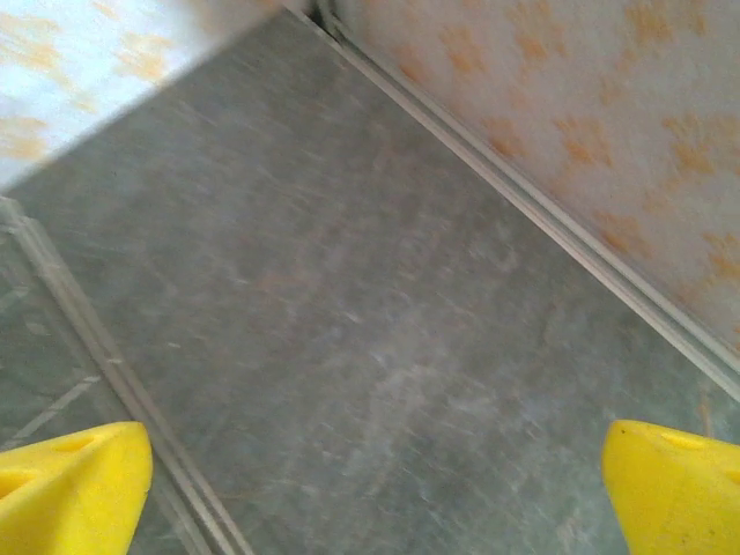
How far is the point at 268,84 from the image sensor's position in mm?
461

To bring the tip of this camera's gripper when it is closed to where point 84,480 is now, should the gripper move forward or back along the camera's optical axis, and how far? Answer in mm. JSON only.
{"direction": "back", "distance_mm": 19}

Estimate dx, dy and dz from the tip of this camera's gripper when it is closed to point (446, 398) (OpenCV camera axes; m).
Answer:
(0.053, 0.057, 0.242)

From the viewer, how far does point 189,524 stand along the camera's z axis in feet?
1.05

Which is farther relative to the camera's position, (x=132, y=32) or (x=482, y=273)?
(x=132, y=32)

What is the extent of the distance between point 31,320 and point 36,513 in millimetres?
408

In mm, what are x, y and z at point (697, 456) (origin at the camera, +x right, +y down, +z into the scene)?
(53, 30, 74)

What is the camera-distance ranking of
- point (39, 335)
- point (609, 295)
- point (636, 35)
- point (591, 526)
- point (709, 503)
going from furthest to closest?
point (39, 335) > point (609, 295) > point (591, 526) > point (636, 35) > point (709, 503)

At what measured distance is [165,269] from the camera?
0.40 meters

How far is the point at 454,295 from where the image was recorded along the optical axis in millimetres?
364

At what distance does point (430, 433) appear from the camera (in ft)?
1.08

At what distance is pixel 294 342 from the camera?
1.184 feet

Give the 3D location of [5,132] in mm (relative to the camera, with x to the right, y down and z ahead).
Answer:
(-339, -130, 411)

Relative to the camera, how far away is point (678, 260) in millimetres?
363

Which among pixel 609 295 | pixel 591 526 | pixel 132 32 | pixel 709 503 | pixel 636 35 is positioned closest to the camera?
pixel 709 503

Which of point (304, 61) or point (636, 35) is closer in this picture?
point (636, 35)

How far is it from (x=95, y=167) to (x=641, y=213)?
0.50 metres

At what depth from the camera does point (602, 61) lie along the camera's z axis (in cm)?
30.2

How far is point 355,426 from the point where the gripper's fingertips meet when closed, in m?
0.25

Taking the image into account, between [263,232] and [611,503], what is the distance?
13.21 inches

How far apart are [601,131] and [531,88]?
0.07 metres

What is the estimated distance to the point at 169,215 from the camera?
41.5cm

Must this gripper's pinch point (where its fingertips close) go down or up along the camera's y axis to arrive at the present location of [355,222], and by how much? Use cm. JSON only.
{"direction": "up", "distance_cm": 8.0}

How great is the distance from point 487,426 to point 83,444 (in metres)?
0.29

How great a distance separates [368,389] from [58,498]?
283mm

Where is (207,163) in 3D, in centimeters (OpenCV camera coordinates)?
(-16.0, -10.6, 43.2)

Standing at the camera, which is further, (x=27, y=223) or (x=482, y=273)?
(x=27, y=223)
